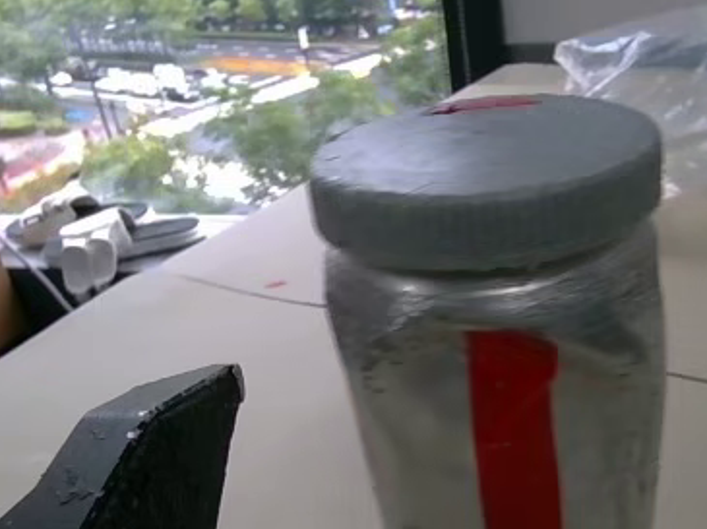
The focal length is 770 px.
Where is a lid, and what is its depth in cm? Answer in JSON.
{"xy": [504, 181], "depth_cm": 9.3}
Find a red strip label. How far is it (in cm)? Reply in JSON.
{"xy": [514, 369], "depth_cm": 9.8}
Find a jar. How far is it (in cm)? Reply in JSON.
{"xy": [496, 297], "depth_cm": 9.4}
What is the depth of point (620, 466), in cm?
11.4
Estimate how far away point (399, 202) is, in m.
0.093
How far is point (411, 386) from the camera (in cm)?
10.3
